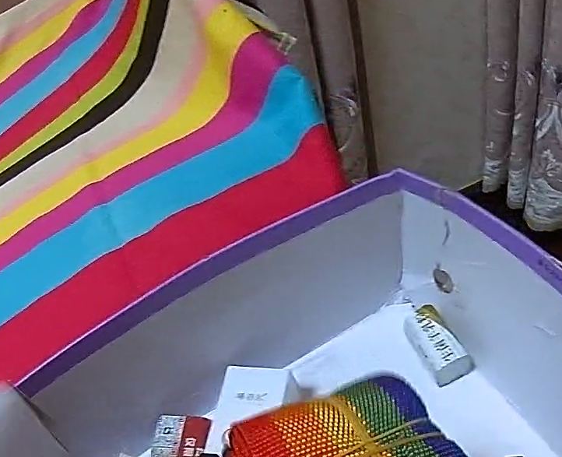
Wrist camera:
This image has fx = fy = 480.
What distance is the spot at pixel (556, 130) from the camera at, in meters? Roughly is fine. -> 0.77 meters
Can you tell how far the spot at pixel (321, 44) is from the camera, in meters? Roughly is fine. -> 0.68 meters
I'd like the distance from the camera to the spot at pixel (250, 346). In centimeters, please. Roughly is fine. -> 29 centimeters
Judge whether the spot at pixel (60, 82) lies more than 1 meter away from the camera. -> no
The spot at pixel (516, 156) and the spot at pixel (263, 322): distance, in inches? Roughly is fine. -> 33 inches
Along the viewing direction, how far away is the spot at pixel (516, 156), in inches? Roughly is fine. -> 36 inches
